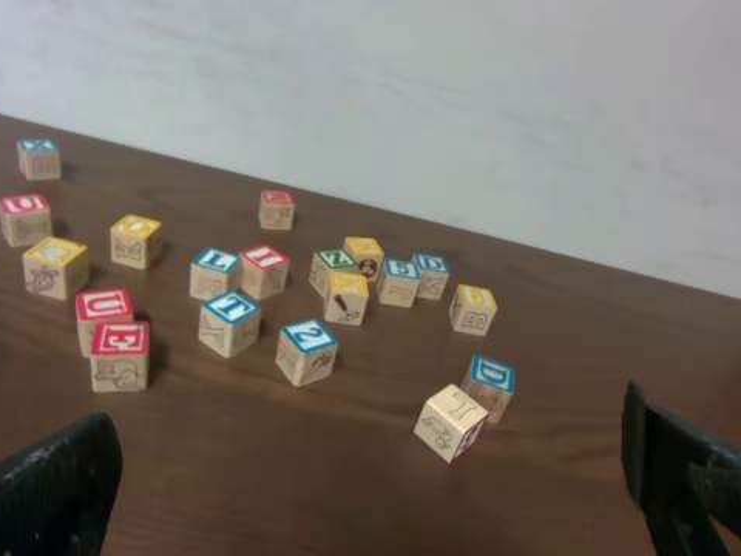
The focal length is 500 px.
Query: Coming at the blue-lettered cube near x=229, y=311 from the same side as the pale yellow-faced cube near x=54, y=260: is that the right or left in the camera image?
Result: left
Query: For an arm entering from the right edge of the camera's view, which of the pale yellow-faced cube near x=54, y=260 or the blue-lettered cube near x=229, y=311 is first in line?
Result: the blue-lettered cube
